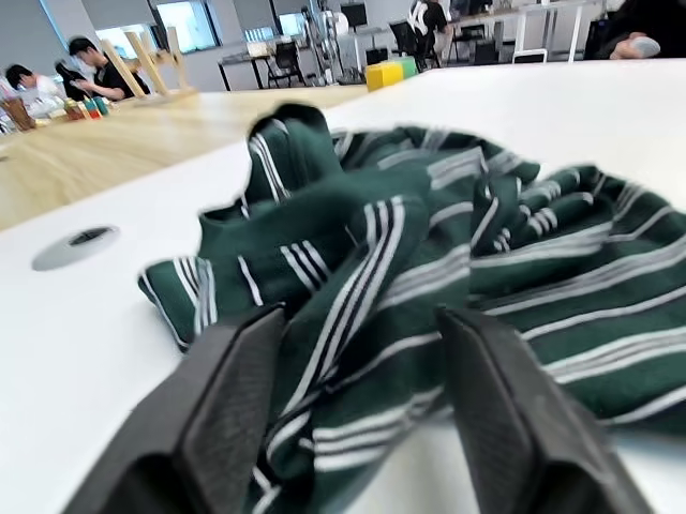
d_depth(the surface at x=175, y=338, the surface at x=298, y=319):
4.4 cm.
the surface at x=449, y=273 depth value:
10.4 cm.
d(the surface at x=449, y=273, the surface at x=645, y=273):
7.9 cm.
